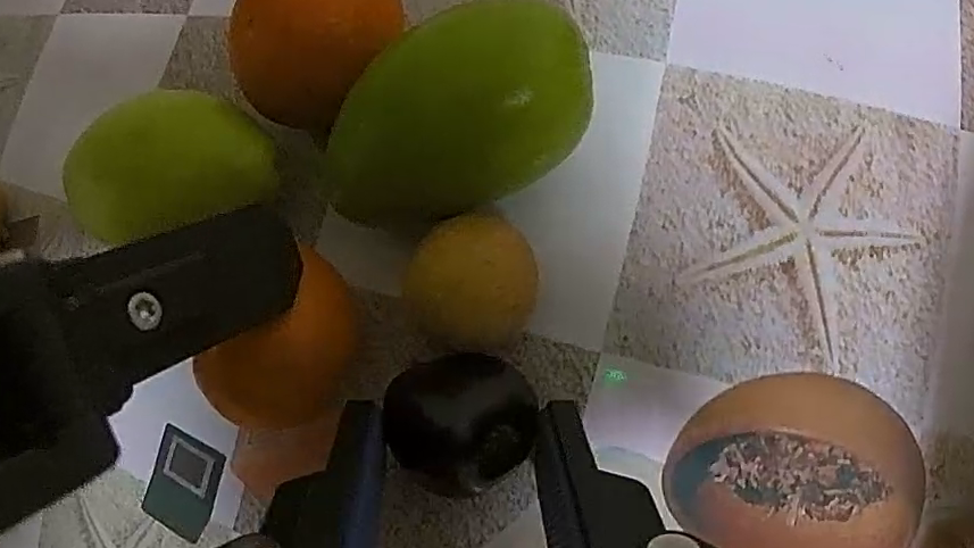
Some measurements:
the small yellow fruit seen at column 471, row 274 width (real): 0.023 meters
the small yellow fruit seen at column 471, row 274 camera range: 0.120 meters
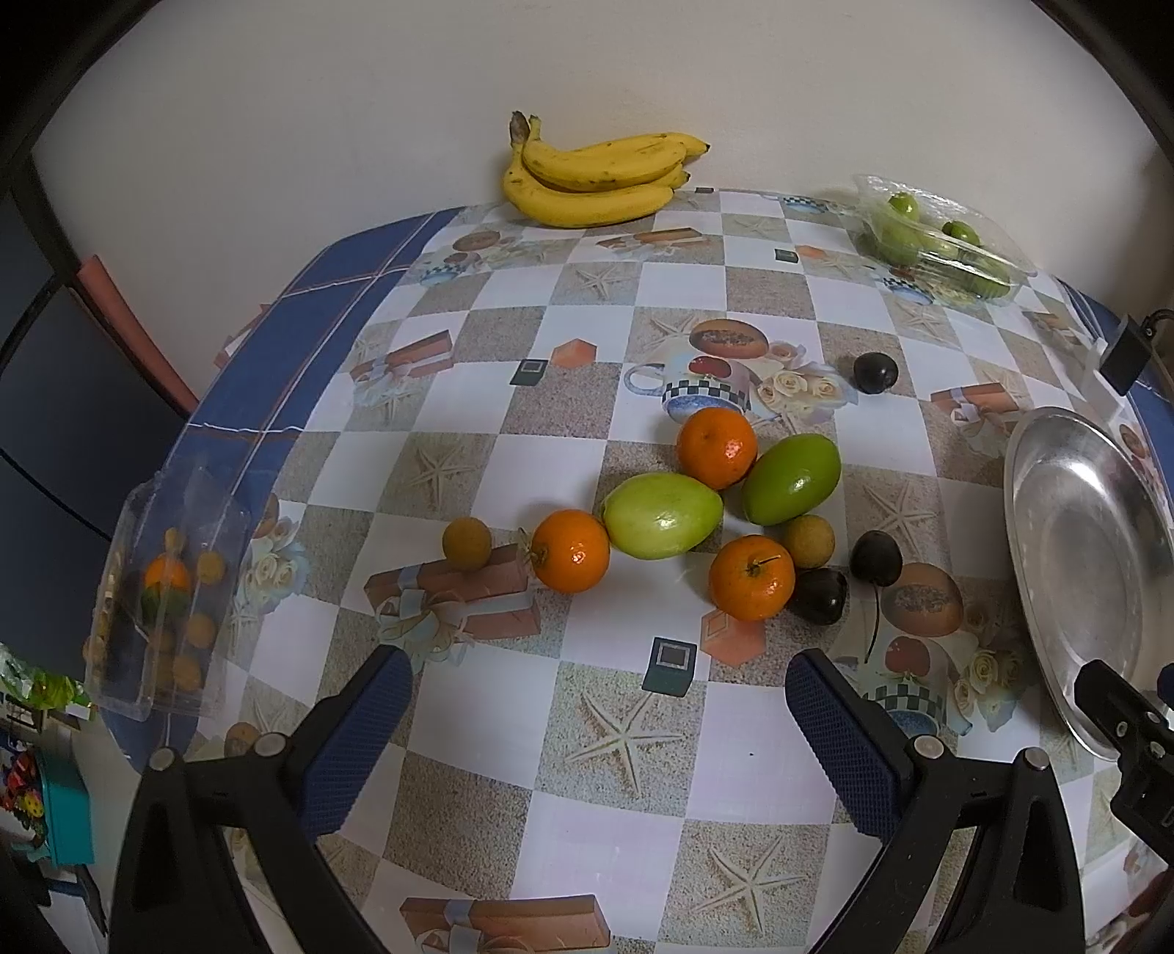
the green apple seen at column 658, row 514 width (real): 0.037 meters
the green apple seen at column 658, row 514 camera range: 0.188 meters
